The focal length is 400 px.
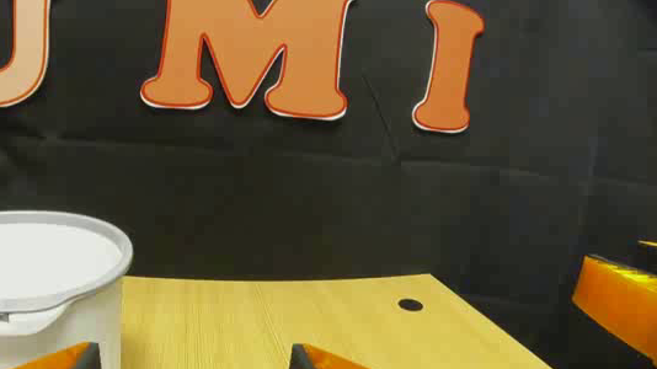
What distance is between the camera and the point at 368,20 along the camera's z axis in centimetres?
68.5

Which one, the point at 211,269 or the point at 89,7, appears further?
the point at 211,269

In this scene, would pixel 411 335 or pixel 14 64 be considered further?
pixel 411 335

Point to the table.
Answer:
[207, 327]

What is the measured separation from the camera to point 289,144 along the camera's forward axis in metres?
0.722

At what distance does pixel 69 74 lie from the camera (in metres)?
0.530

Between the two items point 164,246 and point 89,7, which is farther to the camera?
point 164,246

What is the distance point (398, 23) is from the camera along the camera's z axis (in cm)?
70.8

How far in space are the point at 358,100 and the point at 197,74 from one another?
1.003ft

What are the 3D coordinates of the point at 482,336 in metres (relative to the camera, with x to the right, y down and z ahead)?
(0.327, 0.323, 0.682)

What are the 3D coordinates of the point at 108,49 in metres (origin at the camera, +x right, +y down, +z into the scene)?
(-0.350, -0.261, 0.543)

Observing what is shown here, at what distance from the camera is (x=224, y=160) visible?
0.690 metres

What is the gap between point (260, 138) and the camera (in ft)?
2.293

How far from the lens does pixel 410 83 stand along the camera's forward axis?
0.762 meters

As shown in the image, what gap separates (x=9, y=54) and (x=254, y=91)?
0.447 metres

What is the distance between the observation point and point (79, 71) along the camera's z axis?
0.536 meters

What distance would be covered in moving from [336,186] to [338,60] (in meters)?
0.274

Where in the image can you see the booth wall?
(195, 191)

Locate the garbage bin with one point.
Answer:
(19, 301)

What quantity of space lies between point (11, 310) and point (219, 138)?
0.522 metres
